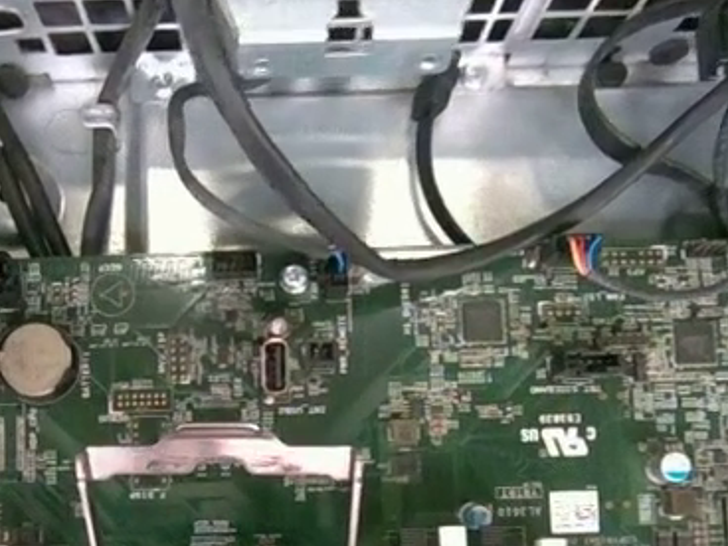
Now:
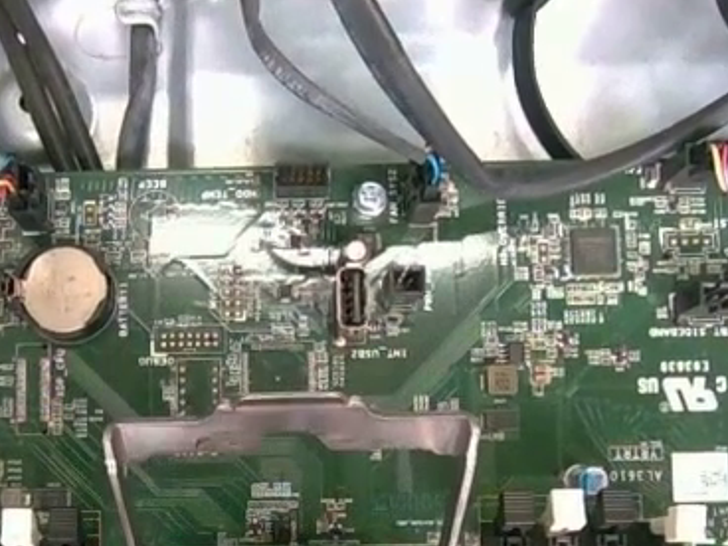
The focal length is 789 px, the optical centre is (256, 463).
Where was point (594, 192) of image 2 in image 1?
[482, 272]
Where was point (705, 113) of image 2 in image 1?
[566, 211]
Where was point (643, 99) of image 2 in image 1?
[529, 188]
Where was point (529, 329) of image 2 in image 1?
[428, 388]
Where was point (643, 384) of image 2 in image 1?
[525, 434]
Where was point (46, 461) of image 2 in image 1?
[21, 504]
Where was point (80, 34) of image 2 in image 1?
[49, 133]
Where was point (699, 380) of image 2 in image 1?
[572, 430]
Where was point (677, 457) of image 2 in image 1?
[554, 496]
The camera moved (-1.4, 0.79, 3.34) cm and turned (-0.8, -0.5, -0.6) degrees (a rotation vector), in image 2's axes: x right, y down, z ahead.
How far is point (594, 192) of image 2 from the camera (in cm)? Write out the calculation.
Same point in image 1: (482, 272)
Lens distortion: small
With the camera's turn undone = (482, 272) rotated by (0.8, 0.5, 0.6) degrees = (492, 262)
Disparity in x = 492 - 594 = -102 px
Pixels from centre = 492 - 256 = 236 px
Depth = (focal length × move right - pixels from centre × move ahead) / disparity = (789 × (-1.4) - 236 × 3.34) / (-102) = (-1104.6 - 788.24) / (-102) = -1892.84 / (-102) = 18.6 cm
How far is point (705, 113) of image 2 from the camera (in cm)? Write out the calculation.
Same point in image 1: (566, 211)
Lens distortion: small
With the camera's turn undone = (566, 211) rotated by (0.8, 0.5, 0.6) degrees = (578, 201)
Disparity in x = 578 - 705 = -127 px
Pixels from centre = 578 - 256 = 322 px
Depth = (focal length × move right - pixels from centre × move ahead) / disparity = (789 × (-1.4) - 322 × 3.34) / (-127) = (-1104.6 - 1075.48) / (-127) = -2180.08 / (-127) = 17.2 cm
